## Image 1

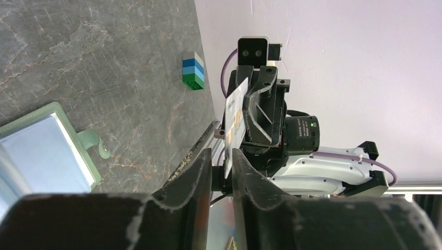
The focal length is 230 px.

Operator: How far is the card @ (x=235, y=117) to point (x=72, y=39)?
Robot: 0.217 m
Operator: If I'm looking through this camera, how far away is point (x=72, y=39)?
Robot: 0.253 m
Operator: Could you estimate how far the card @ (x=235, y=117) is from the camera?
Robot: 0.173 m
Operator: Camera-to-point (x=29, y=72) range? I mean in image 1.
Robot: 0.206 m
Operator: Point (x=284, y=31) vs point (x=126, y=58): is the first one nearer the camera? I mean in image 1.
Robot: no
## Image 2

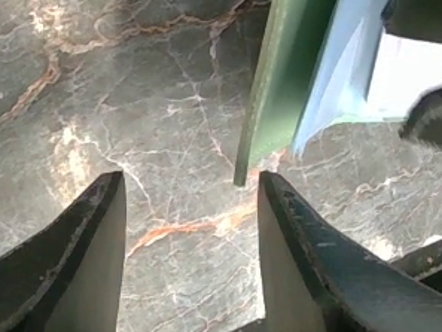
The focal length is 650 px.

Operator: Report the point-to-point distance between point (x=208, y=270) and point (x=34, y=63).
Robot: 0.093 m
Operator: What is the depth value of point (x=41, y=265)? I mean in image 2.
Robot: 0.091 m
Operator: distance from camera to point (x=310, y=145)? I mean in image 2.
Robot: 0.219 m
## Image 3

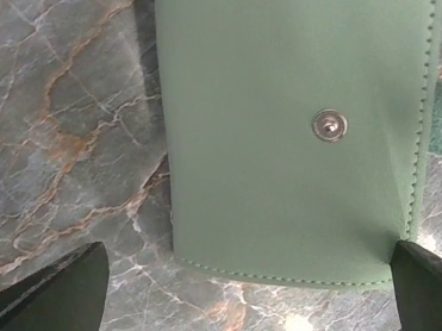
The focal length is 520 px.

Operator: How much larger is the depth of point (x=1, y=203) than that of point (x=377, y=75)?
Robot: 0.029 m
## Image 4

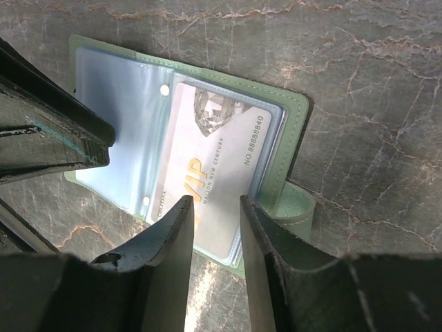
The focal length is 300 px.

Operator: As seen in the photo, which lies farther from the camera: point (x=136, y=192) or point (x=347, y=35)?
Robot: point (x=136, y=192)
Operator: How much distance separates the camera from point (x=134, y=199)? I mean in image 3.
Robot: 0.170 m
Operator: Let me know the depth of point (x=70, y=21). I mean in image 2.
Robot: 0.160 m
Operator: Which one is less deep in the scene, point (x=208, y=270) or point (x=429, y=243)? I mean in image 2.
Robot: point (x=208, y=270)
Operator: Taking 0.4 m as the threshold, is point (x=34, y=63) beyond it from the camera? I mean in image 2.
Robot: no
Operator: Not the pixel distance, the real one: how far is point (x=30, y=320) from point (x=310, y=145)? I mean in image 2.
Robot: 0.158 m
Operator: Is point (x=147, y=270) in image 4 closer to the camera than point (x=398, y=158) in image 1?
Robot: yes
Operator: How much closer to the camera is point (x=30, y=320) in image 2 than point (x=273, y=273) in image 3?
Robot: 0.084 m
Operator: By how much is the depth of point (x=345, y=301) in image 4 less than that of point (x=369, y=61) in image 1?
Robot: 0.627 m
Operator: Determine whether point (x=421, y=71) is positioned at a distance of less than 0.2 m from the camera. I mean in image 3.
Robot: yes
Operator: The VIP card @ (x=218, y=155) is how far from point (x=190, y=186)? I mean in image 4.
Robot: 0.026 m
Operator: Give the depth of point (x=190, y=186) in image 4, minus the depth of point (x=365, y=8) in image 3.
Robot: 0.042 m
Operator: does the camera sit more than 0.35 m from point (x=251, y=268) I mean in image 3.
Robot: no
